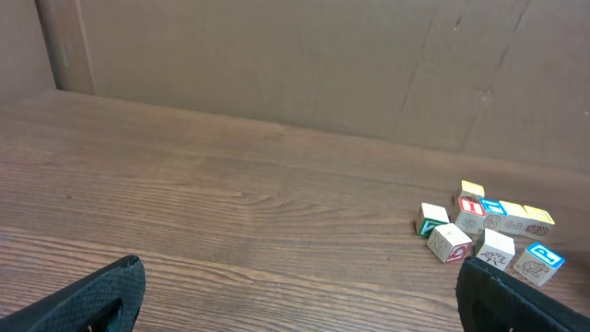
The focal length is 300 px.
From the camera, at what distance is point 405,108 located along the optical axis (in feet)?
1.92

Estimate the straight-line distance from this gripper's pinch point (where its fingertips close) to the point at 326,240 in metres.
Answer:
0.26

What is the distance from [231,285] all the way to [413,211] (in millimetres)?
270

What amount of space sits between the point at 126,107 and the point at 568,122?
86.6 cm

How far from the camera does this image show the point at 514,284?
71mm

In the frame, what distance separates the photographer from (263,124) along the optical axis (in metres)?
0.61

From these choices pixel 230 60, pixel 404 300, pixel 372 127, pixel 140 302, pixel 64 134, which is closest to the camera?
pixel 140 302

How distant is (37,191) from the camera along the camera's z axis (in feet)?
1.17

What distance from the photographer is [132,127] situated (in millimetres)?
525

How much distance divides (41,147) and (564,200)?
2.750 feet

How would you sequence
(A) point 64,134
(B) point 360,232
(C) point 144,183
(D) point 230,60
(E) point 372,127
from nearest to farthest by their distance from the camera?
(B) point 360,232 < (C) point 144,183 < (A) point 64,134 < (D) point 230,60 < (E) point 372,127

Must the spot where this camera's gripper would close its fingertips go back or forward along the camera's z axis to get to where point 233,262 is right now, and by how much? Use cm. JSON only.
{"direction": "forward", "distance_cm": 20.8}

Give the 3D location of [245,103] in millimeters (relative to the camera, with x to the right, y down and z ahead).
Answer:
(-103, -129, 614)

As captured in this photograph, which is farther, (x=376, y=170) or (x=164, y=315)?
(x=376, y=170)

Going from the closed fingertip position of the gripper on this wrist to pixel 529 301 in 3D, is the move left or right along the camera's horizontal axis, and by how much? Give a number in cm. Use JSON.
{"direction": "right", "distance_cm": 5.2}

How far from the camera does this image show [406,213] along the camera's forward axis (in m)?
0.41

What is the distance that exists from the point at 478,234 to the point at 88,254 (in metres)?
0.46

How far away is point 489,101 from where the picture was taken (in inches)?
22.16

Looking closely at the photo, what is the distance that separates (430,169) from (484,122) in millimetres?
166

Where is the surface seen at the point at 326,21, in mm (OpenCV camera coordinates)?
(54, -255, 523)

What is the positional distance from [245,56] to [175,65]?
146mm

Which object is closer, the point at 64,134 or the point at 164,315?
the point at 164,315

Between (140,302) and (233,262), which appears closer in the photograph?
(140,302)

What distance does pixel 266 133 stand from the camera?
22.70 inches

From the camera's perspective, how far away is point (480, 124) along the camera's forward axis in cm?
58.7

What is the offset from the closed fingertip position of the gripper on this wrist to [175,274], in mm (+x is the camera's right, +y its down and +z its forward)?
(-113, 68, 186)

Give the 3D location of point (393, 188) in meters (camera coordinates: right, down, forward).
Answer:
(0.151, 0.034, 0.464)
